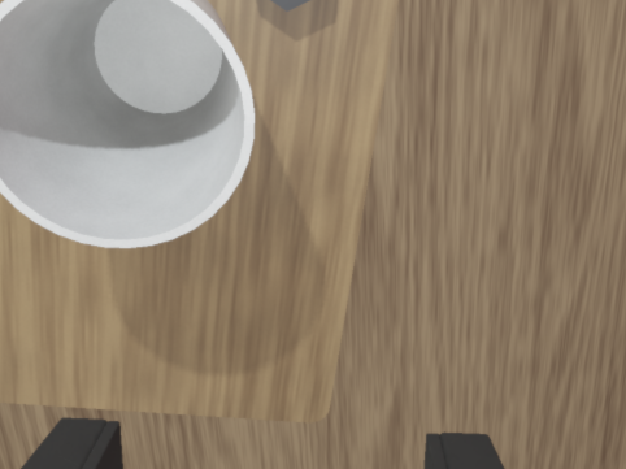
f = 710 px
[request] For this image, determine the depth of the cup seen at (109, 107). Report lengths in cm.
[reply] 30.1 centimetres, roughly.
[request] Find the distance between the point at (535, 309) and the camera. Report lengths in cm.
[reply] 37.9 centimetres, roughly.
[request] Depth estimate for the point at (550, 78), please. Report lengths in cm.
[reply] Roughly 32.5 centimetres.
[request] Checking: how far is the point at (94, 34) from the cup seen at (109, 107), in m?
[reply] About 0.031 metres.
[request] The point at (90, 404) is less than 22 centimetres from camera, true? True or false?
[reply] False
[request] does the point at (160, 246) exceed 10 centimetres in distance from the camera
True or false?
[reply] True
